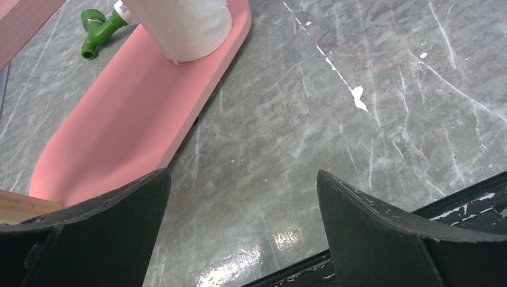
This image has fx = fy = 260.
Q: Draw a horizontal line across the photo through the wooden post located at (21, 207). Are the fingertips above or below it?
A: above
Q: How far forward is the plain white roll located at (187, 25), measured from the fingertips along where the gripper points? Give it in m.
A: 0.198m
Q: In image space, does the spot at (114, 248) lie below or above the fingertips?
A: below
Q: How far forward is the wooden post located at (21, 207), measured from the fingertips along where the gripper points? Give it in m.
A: 0.026m
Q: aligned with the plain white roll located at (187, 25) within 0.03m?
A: nope
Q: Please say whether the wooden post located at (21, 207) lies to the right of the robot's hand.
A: nope
